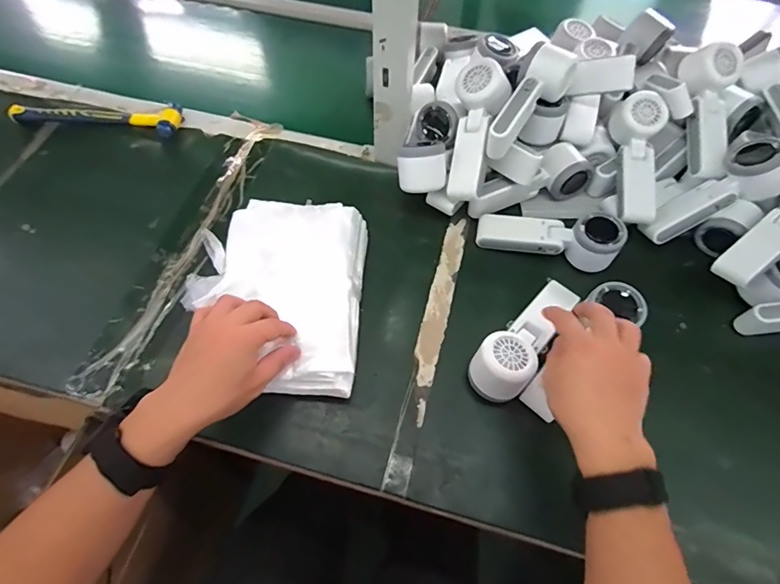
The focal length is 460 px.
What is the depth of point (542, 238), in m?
0.54
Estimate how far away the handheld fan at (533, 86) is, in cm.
54.8
